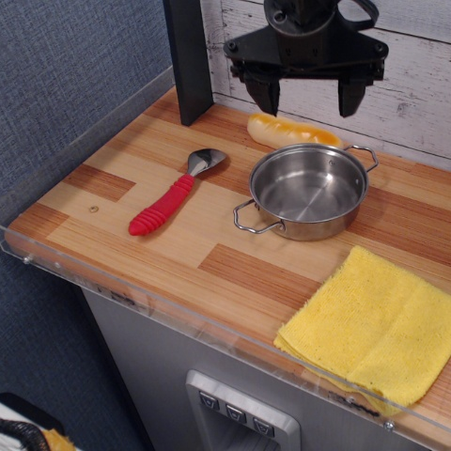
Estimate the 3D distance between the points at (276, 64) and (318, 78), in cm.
3.6
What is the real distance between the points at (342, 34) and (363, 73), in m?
0.027
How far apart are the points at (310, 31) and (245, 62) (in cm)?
7.3
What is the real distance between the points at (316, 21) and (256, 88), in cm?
8.2
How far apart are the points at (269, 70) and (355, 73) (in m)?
0.056
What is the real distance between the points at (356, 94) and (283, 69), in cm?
5.0
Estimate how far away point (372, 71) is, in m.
0.365
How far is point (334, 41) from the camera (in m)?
0.352
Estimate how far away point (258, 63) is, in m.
0.365
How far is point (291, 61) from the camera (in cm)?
34.6
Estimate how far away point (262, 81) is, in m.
0.369
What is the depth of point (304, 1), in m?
0.283
